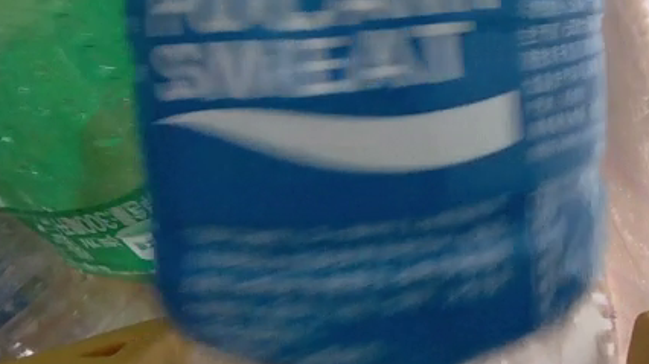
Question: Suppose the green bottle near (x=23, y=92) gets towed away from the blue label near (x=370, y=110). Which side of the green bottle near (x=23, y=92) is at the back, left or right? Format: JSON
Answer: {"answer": "right"}

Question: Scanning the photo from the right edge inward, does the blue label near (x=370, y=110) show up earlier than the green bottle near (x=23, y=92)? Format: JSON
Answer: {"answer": "yes"}

